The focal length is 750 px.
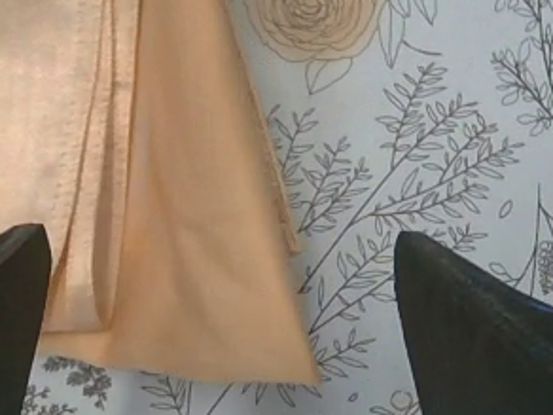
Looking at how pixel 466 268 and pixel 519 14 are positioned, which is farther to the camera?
pixel 519 14

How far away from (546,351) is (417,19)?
0.150 m

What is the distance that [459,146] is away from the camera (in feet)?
0.723

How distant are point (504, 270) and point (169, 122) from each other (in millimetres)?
106

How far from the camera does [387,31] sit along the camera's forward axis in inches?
8.65

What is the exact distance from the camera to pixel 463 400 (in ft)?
0.364

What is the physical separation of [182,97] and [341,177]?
0.057 meters

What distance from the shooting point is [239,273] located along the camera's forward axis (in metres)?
0.187

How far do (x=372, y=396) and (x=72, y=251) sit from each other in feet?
0.317

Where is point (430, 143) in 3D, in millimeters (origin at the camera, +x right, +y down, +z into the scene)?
(45, -19, 221)

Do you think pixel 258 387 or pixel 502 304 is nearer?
pixel 502 304

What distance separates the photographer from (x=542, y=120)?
0.220 metres

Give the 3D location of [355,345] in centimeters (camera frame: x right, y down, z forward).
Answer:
(2.3, 4.0, 22.3)

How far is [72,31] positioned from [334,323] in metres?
0.116

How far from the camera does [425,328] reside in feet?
0.426

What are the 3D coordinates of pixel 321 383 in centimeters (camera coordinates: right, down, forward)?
(1.3, 5.1, 22.4)

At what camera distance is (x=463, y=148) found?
0.221m

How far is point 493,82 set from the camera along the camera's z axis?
220 millimetres

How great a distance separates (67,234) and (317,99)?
0.083 m

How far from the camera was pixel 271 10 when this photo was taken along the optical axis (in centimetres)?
22.0

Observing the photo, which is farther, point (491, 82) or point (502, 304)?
point (491, 82)
